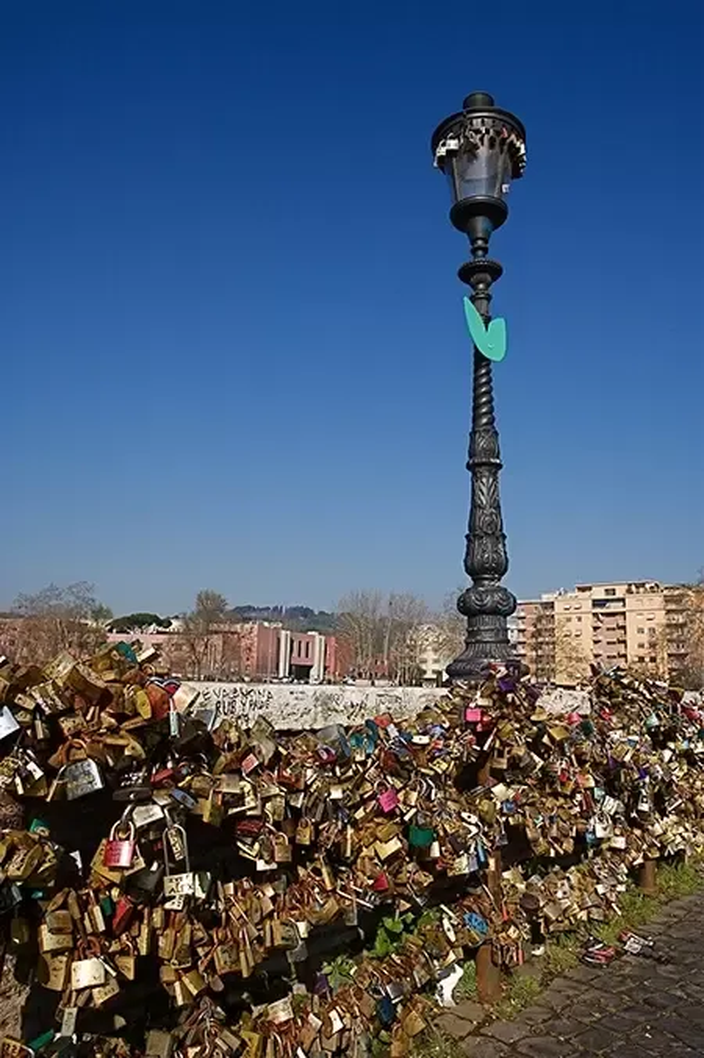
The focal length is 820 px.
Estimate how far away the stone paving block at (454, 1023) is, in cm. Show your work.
Edge pixels: (438, 1018), (471, 1032)
True size ~ 16.9 cm
Size in the image = sqrt((471 - 438)**2 + (1032 - 1018)**2) = 36 px
Distance from the camera = focal length * true size / size in the image = 820 * 16.9 / 36 = 384.9 cm
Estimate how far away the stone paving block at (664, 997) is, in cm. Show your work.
Edge pixels: (643, 999), (684, 998)
True size ~ 21.4 cm
Size in the image = sqrt((684 - 643)**2 + (999 - 998)**2) = 41 px
Distance from the camera = focal length * true size / size in the image = 820 * 21.4 / 41 = 428.0 cm
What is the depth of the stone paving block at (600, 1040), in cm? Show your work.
Edge pixels: (578, 1039), (623, 1039)
True size ~ 20.9 cm
Size in the image = 623 - 578 = 45 px
Distance from the camera = focal length * true size / size in the image = 820 * 20.9 / 45 = 380.8 cm
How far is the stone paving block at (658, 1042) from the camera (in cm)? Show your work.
Edge pixels: (629, 1048), (688, 1048)
True size ~ 27.1 cm
Size in the image = 688 - 629 = 59 px
Distance from the camera = focal length * true size / size in the image = 820 * 27.1 / 59 = 376.6 cm
